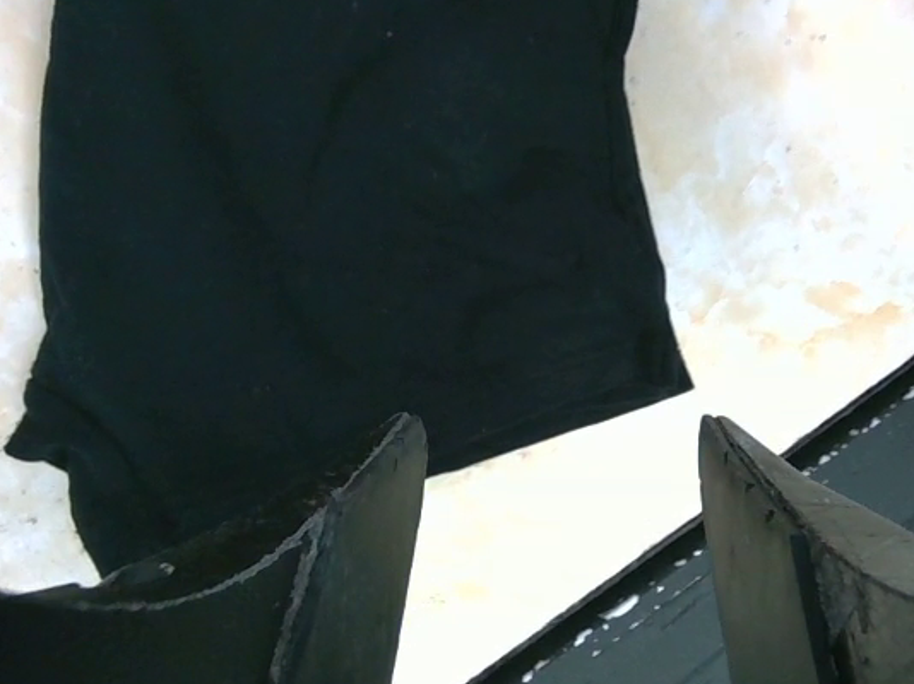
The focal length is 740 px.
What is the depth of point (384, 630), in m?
0.117
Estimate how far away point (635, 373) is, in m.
0.268
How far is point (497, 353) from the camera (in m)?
0.250
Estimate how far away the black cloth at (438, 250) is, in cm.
22.9
